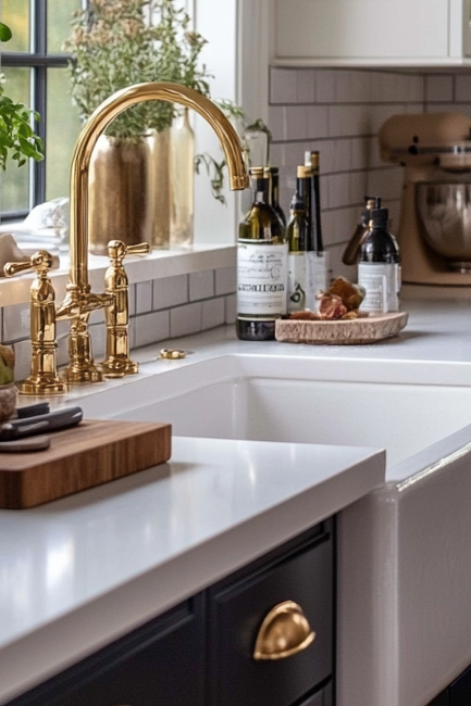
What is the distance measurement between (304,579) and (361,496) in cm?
14

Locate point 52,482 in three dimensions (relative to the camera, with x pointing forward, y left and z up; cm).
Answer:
(174, 18, -13)

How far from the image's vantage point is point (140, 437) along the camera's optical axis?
191 centimetres

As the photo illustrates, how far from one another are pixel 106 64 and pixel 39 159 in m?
0.47

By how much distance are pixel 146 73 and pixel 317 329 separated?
1.78 ft

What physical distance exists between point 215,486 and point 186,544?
0.90 feet

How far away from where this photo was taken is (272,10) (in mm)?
3578

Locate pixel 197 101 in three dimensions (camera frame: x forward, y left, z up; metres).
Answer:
(2.52, 0.06, 0.37)

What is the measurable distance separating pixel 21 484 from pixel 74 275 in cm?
86

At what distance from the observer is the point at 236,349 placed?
295 centimetres

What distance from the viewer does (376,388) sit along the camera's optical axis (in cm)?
280

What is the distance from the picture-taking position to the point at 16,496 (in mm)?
1699

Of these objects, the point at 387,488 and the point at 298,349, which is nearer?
the point at 387,488

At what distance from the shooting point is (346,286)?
313cm

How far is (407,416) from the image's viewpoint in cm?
279

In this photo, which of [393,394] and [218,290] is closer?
[393,394]

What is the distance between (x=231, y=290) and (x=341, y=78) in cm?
84

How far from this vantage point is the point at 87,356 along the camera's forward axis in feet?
8.30

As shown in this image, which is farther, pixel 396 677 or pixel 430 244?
pixel 430 244

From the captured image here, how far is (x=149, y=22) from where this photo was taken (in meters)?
3.34

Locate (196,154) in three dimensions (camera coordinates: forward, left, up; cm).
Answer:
(333, 8, 38)

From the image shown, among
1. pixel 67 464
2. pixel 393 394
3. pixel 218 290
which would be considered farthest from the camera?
pixel 218 290

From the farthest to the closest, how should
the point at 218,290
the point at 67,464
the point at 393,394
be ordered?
1. the point at 218,290
2. the point at 393,394
3. the point at 67,464
